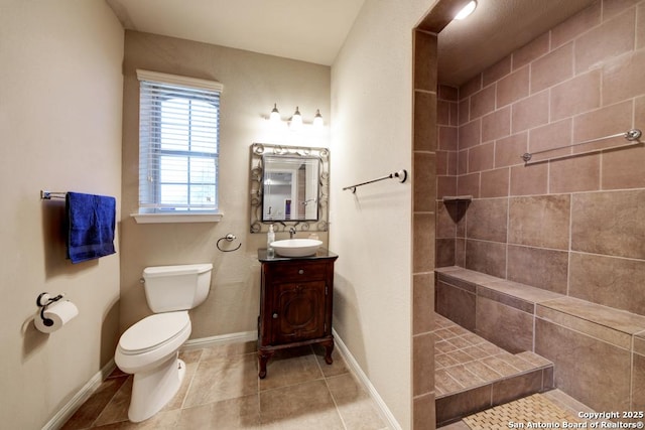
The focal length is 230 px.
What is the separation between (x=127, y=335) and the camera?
141 centimetres

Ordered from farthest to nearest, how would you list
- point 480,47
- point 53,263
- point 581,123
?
point 480,47, point 581,123, point 53,263

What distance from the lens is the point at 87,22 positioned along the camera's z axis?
1.46 m

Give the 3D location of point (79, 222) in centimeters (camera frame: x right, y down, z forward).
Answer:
(-135, 4, 130)

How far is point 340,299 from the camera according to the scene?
2.00 m

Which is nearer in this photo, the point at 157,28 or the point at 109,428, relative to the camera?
the point at 109,428

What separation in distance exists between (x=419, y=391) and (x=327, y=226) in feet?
4.78

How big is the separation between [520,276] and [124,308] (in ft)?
10.9

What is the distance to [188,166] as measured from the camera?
6.45ft

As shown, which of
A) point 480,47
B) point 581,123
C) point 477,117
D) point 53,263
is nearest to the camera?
point 53,263

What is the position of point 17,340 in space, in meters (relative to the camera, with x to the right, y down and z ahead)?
(-1.38, 0.57, 1.06)

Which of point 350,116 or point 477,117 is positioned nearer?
point 350,116

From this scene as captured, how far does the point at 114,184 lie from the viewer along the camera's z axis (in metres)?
1.74

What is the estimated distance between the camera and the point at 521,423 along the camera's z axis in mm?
1234

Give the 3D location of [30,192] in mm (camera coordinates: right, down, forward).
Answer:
(-1407, -107, 1125)

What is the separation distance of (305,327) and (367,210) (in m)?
0.99

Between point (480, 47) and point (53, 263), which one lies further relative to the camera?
point (480, 47)

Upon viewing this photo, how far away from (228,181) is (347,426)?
1.91 meters

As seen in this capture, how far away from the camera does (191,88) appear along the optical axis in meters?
1.96

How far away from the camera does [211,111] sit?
6.65 feet

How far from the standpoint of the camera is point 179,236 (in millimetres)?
1939

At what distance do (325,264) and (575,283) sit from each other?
182cm

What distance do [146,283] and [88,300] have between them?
31 cm
